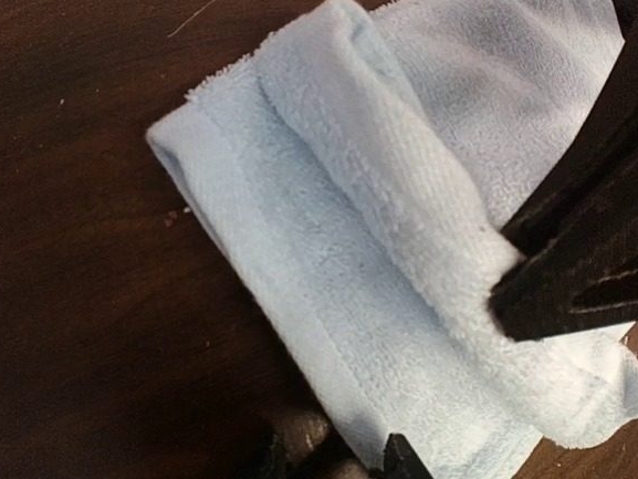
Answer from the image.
distance camera pixel (152,238)
Use centimetres. Answer: 9.0
what depth is pixel (327,471) at
Use centimetres. Answer: 9.6
From this vantage point, how far off is pixel (211,200) in centimetres? Answer: 9.2
Checking: how far is pixel (184,239) from my camera right now in centimetres? Answer: 9.3
I'd like the distance from the camera to pixel (70,34). Use centimetres. Answer: 8.7
